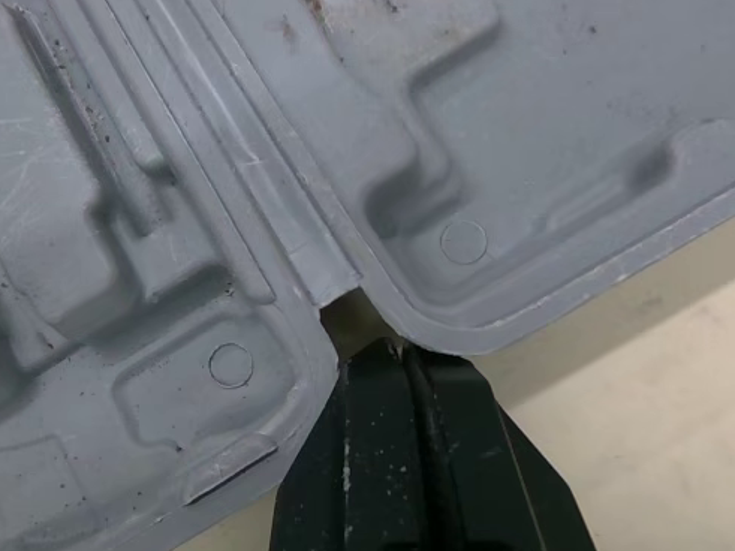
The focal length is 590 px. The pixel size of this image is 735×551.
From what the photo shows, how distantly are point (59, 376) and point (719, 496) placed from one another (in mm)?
118

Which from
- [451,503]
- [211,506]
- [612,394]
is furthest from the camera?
[612,394]

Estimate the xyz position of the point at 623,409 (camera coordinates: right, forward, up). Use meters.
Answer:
(0.045, 0.103, -0.024)

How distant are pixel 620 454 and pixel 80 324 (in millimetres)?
97

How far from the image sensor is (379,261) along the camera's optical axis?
3.62 inches

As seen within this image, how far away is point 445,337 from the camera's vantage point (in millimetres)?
84

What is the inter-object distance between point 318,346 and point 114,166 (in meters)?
0.051

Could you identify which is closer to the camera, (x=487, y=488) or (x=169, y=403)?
(x=487, y=488)

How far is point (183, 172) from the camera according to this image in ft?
0.312

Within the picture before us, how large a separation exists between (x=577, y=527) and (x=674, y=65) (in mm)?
87

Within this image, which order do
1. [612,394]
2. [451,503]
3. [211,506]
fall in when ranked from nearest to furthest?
[451,503]
[211,506]
[612,394]

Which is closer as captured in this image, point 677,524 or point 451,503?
point 451,503

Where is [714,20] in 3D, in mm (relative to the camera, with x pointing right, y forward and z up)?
(63, 109, 46)

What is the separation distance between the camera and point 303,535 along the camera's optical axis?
5.8 cm

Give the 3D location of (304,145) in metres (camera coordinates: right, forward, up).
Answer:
(-0.011, 0.099, 0.022)

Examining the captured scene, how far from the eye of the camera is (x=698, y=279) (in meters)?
0.106

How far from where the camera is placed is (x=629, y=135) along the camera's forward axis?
0.105m

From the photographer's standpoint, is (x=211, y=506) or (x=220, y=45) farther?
(x=220, y=45)

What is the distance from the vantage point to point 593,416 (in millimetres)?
103

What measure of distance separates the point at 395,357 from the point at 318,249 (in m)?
0.021

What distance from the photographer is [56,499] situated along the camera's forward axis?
98mm

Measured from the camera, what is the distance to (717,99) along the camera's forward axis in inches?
4.17

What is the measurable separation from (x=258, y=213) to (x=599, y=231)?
0.053 m
